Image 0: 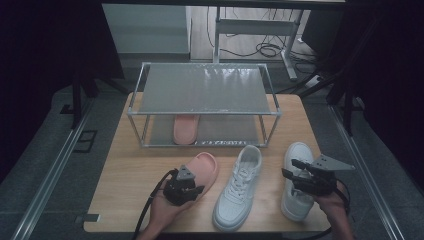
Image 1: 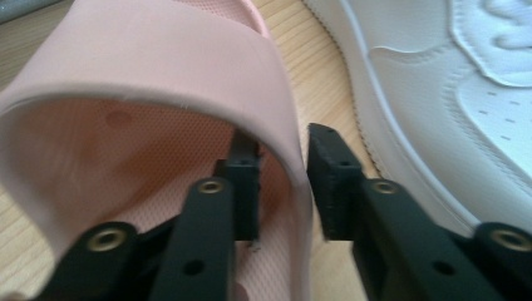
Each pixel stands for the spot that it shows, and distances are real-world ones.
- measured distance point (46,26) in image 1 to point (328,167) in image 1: 18.8cm
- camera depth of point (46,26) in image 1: 16.2cm
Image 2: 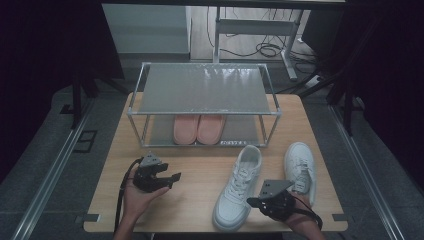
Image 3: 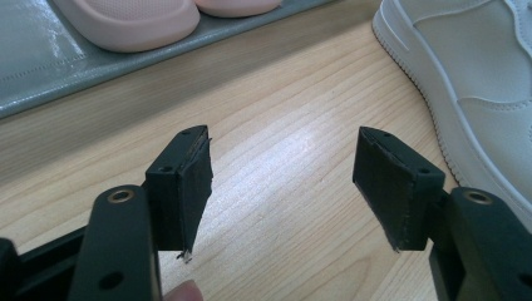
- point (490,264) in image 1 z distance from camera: 5.4cm
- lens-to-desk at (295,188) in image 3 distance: 17.7cm
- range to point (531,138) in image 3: 16.3cm
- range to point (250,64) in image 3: 22.7cm
